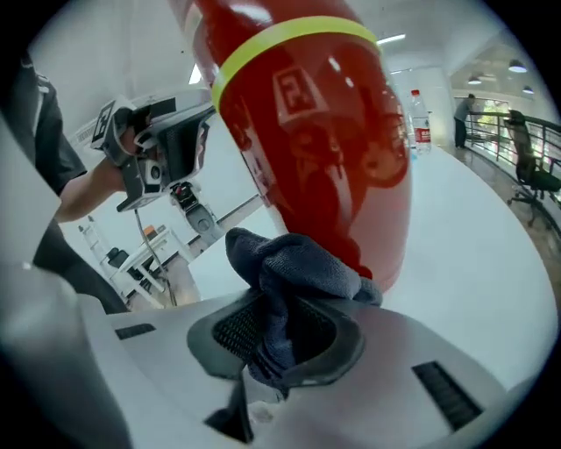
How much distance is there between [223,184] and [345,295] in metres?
3.620

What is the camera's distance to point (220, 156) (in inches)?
118.67

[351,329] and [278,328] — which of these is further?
[278,328]

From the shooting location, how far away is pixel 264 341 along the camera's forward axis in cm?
8.5

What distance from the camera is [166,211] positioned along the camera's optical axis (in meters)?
2.455

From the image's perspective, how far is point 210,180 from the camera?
2979mm

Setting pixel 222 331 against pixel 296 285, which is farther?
pixel 296 285

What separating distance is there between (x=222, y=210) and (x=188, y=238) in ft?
3.672

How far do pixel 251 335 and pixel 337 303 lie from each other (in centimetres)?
6.5

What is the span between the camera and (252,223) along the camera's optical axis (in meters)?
0.380

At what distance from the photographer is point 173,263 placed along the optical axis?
235.3 cm

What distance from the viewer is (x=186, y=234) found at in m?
2.823

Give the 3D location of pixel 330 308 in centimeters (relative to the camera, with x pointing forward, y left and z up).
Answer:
(6.9, -3.1, -5.2)

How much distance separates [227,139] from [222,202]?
1.668 m

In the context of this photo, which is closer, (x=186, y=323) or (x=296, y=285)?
(x=186, y=323)

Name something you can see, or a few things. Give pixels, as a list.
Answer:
- dark grey cloth [294,272]

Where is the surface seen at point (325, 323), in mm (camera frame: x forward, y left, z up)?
(61, -26, -56)

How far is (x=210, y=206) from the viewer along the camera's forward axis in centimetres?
309.5
